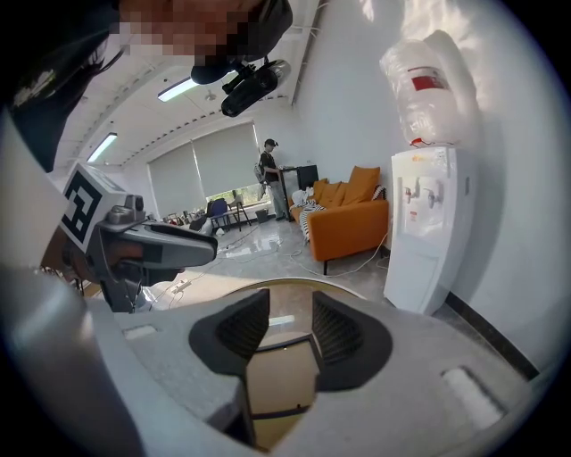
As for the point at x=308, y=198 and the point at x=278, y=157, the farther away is the point at x=278, y=157.
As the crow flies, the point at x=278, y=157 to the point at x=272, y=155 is 0.17 meters.
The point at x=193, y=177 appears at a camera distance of 3.30 meters.
